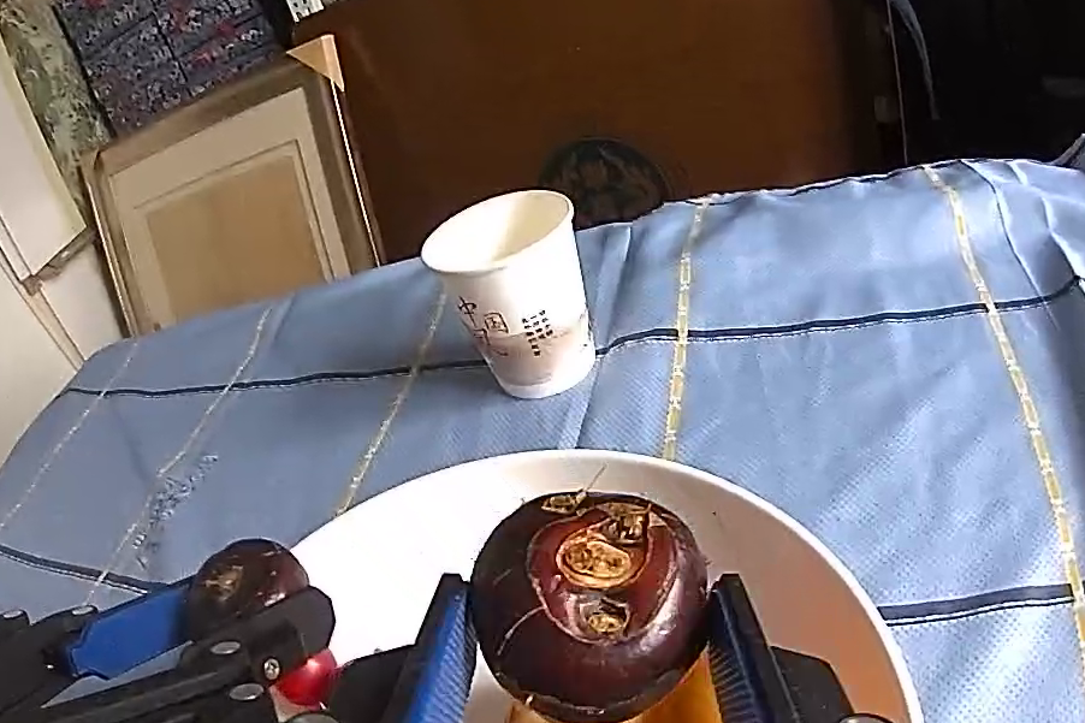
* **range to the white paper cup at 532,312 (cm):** 33.4
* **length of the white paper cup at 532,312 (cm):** 10.1
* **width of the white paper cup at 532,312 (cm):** 6.2
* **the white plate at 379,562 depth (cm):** 27.8
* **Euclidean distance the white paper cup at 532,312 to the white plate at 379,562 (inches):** 5.1
